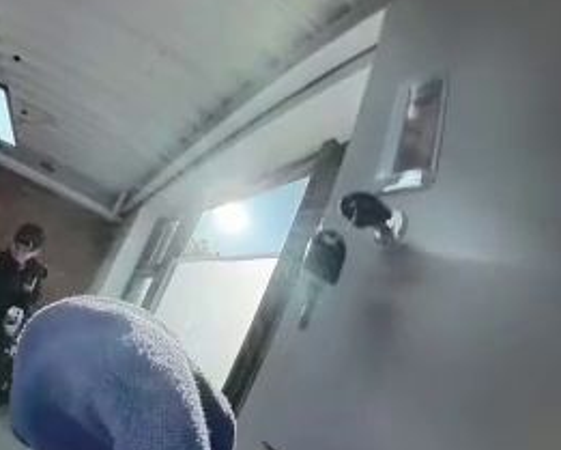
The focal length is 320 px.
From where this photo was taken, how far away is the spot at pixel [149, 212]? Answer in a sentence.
The spot at pixel [149, 212] lies at roughly 3.63 m from the camera.
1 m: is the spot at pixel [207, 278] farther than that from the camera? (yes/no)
yes
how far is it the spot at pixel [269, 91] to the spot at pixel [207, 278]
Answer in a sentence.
Between the spot at pixel [269, 91] and the spot at pixel [207, 278], the distance is 1.26 m.
